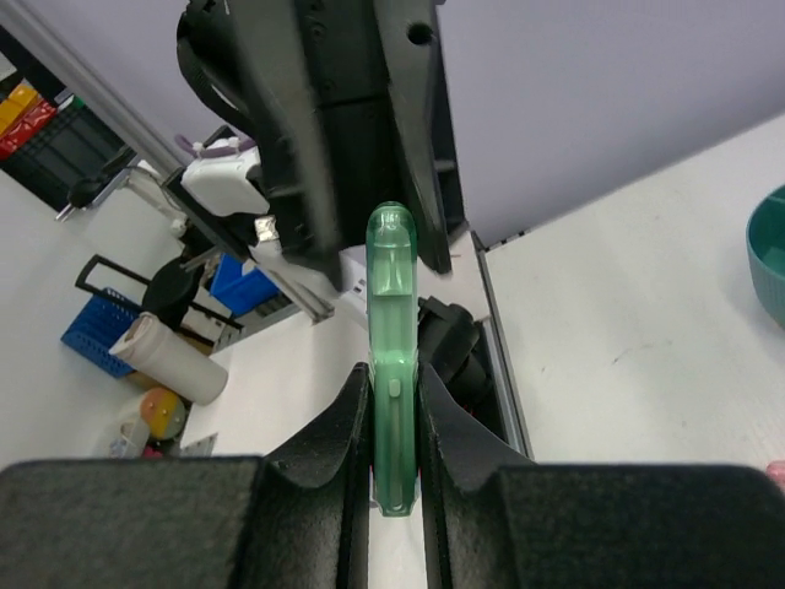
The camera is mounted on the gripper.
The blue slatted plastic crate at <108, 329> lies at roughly 230.8 centimetres from the camera.
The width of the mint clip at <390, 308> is 1.2 centimetres.
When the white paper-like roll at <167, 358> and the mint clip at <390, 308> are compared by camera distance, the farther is the white paper-like roll.
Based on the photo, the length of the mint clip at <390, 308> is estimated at 7.8 centimetres.
